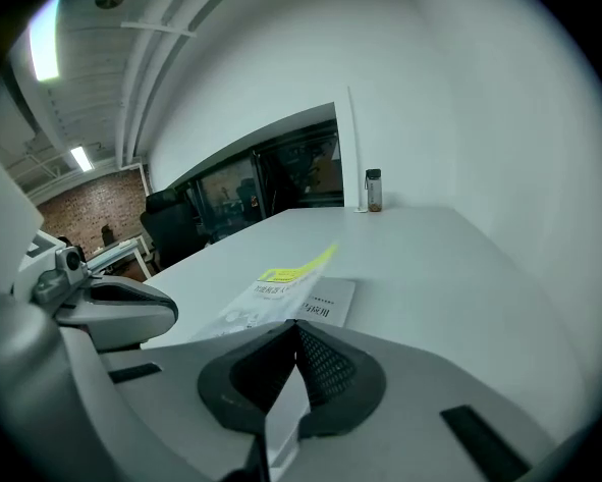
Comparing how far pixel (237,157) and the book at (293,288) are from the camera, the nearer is the book at (293,288).
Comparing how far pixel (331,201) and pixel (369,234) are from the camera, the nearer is pixel (369,234).
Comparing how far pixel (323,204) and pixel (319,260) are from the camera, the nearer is pixel (319,260).
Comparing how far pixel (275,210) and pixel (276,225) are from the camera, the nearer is pixel (276,225).
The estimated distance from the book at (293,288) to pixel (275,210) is 59 inches.
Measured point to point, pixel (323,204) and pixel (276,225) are 34 inches apart.
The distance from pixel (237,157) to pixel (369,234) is 67 inches.
